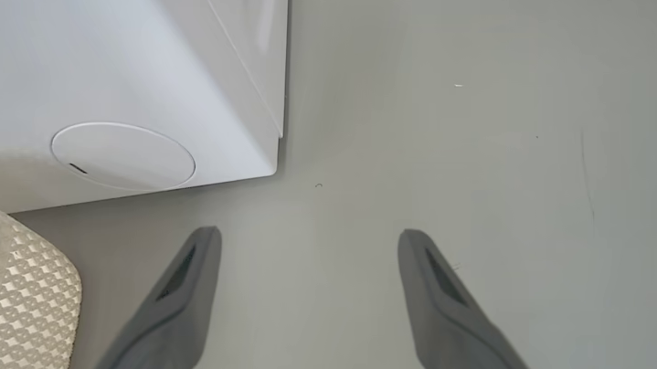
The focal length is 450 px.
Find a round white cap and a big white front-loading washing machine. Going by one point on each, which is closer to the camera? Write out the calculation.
Round white cap: pixel (122, 155), depth ≈ 33.2 cm
Big white front-loading washing machine: pixel (31, 21), depth ≈ 22.0 cm
Compare the depths: 22.0 < 33.2
Closer to the camera: big white front-loading washing machine
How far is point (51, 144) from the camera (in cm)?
31.9
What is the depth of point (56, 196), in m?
0.398
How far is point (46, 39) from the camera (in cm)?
23.1
